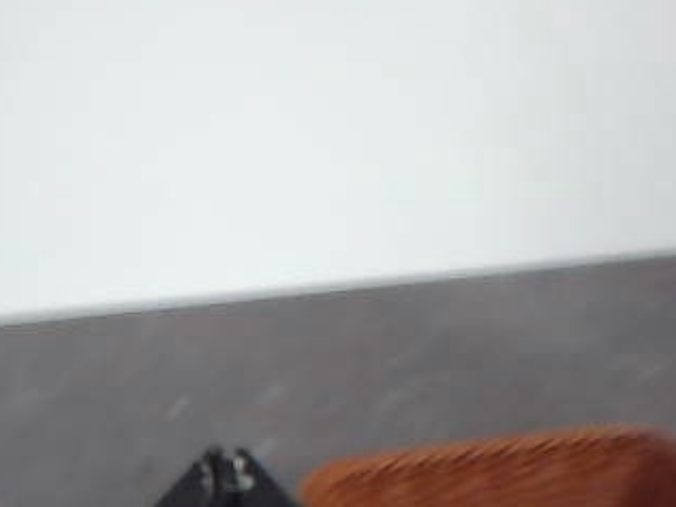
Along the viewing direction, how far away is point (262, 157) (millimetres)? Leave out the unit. 789
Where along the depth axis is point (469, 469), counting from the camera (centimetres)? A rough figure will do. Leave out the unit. 48
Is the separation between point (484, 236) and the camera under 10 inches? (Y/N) N
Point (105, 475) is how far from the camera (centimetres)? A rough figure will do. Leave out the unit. 56
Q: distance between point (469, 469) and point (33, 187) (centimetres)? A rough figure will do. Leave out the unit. 44
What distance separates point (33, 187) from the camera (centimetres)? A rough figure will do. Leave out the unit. 75
